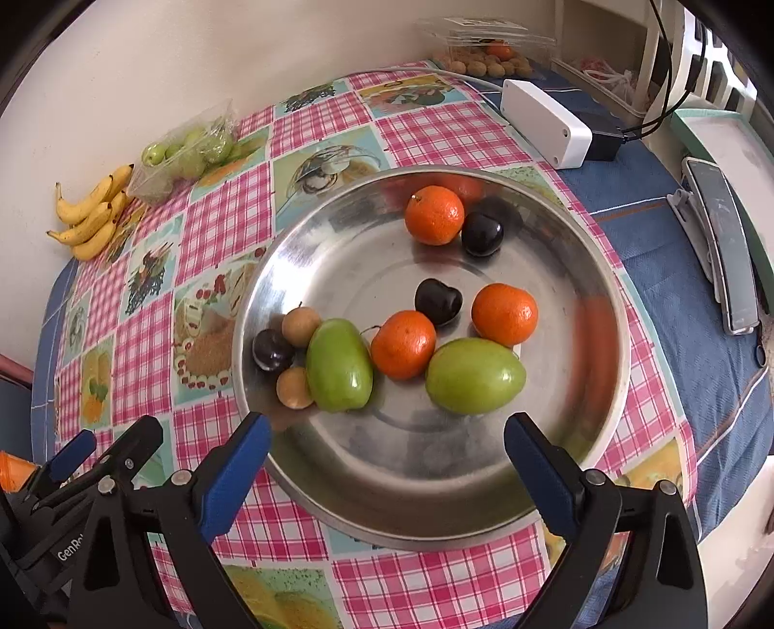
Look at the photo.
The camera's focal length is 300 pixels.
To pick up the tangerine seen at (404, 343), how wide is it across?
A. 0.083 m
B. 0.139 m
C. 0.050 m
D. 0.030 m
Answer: D
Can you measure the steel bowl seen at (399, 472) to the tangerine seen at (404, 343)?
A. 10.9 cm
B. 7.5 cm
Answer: B
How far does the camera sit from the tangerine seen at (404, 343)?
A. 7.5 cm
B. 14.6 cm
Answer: B
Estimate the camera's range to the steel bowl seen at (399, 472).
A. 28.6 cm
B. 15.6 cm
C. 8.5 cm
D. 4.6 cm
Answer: B
